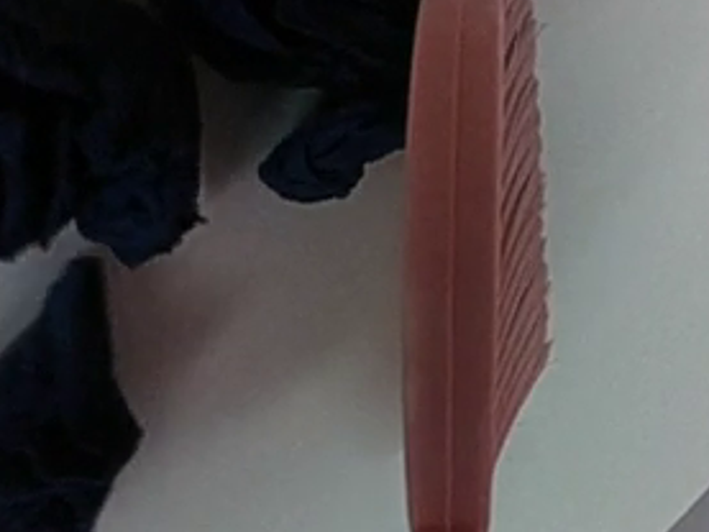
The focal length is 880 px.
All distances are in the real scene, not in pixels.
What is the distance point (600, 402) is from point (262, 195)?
13.7 cm

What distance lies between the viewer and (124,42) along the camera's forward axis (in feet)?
0.386

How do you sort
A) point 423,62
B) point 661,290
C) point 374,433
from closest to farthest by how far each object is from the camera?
point 423,62 → point 374,433 → point 661,290

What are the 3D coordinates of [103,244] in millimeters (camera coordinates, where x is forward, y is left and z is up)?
(138, 40, 4)

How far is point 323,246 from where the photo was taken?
0.546ft

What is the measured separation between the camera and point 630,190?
0.709 ft

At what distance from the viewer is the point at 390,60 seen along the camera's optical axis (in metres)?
0.137

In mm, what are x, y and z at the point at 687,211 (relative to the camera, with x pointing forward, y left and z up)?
(236, -94, 16)

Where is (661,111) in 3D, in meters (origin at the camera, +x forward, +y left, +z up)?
(0.212, -0.077, 0.040)

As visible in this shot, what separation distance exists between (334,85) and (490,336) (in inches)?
2.66

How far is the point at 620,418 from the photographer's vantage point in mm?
258

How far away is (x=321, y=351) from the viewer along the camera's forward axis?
176 millimetres

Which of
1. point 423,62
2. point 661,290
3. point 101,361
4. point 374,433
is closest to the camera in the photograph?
point 423,62

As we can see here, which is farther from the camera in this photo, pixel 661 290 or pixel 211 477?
pixel 661 290

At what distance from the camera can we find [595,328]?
0.757ft

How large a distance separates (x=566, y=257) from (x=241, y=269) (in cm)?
9.0

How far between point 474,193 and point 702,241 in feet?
0.591

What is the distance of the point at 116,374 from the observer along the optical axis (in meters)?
0.150

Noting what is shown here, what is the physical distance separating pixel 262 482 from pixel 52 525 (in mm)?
53

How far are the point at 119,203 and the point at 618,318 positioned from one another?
0.155 m

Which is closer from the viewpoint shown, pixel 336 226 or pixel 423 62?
pixel 423 62

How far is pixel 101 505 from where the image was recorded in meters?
0.144
